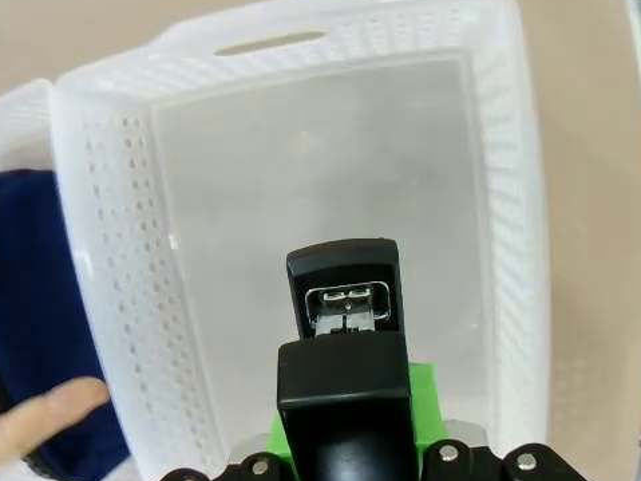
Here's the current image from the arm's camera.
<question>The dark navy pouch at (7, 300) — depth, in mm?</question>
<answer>244 millimetres</answer>
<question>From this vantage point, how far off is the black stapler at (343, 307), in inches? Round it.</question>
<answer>5 inches</answer>
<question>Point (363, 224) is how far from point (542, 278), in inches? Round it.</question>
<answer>4 inches</answer>
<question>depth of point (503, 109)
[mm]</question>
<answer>199 millimetres</answer>
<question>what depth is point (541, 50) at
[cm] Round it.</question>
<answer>24 centimetres</answer>
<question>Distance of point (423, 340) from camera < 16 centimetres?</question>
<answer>nope</answer>
